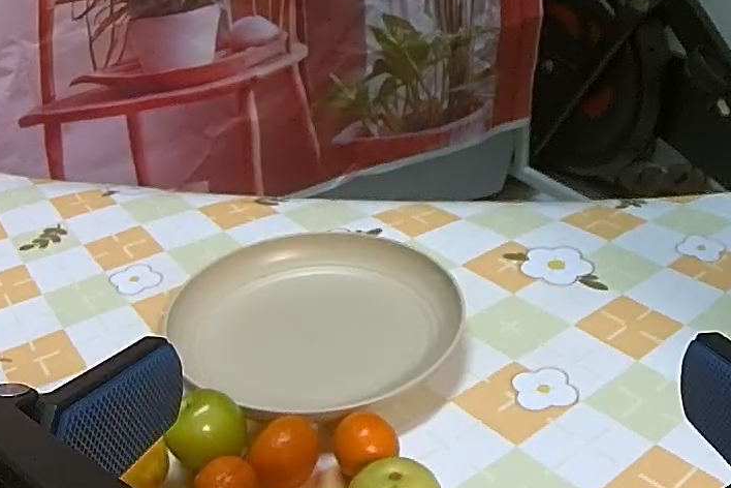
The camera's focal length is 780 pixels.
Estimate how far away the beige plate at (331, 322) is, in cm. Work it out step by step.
Actual span ~ 19.7 cm
Opposite edges: (164, 324), (463, 324)
Span in the image = 463 - 164 = 299 px
Depth = focal length * actual span / span in the image = 780 * 19.7 / 299 = 51.4 cm
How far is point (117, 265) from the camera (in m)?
0.59
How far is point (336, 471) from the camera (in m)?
0.40
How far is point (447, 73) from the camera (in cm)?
141.0
